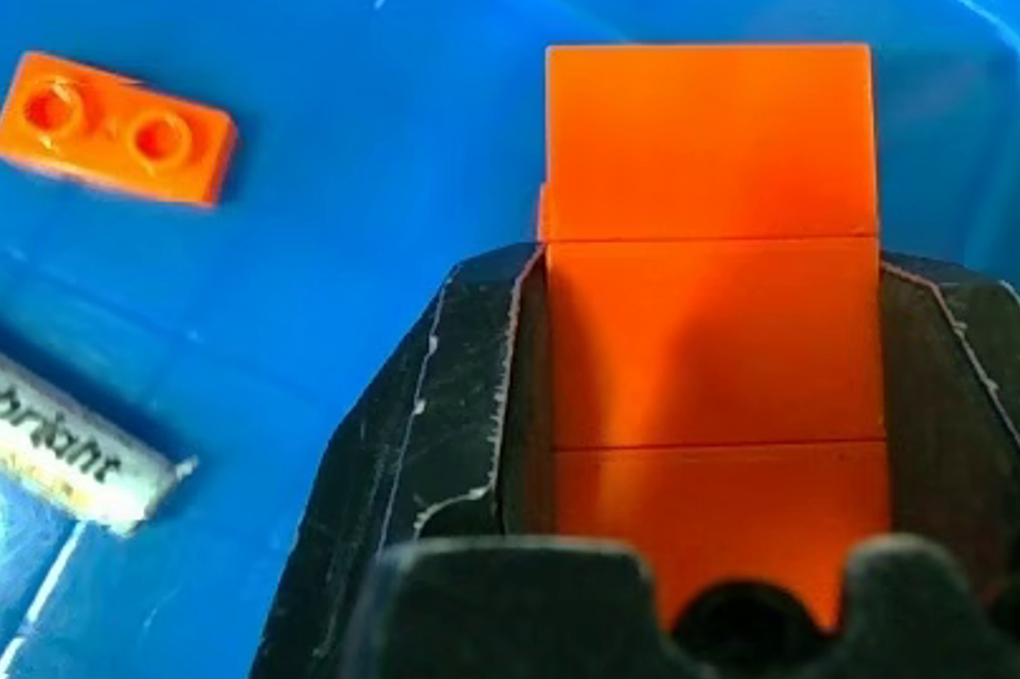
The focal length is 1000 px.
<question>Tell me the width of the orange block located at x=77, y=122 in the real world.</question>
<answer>1.7 centimetres</answer>
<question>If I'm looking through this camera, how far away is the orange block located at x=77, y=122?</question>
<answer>14.6 centimetres</answer>
